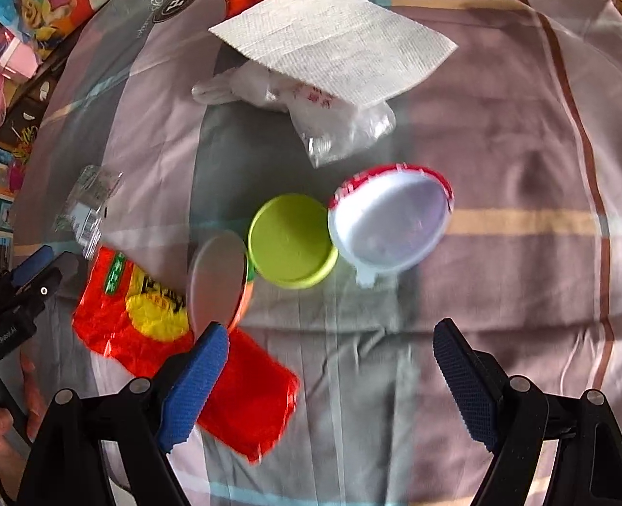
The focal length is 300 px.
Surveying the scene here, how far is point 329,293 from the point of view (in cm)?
17.8

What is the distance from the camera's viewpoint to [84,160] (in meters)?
0.259

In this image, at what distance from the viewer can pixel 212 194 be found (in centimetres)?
20.4

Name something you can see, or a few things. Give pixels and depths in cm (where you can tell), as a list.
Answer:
- paper napkin [335, 38]: 17.6 cm
- white lid [392, 224]: 16.1 cm
- round worktop [504, 138]: 15.9 cm
- crumpled clear bag [330, 123]
- small cup [217, 281]: 17.4 cm
- red snack wrapper [152, 321]: 19.8 cm

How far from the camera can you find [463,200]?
0.165 metres

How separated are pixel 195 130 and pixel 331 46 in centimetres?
12.4

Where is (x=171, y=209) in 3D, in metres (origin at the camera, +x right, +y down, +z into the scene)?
(-0.108, -0.033, 0.212)

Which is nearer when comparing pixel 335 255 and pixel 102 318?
pixel 335 255

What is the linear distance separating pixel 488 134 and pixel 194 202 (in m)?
0.214

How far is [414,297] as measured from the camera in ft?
0.547

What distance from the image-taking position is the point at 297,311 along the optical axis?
182mm

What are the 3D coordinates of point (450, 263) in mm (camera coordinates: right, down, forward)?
(82, 7, 164)

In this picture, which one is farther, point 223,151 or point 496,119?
point 223,151

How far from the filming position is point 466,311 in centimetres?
15.8

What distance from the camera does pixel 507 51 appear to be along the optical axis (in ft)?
0.525

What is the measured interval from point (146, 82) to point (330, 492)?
0.407 metres

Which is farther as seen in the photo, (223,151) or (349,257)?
(223,151)

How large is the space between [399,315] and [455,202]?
0.078 metres
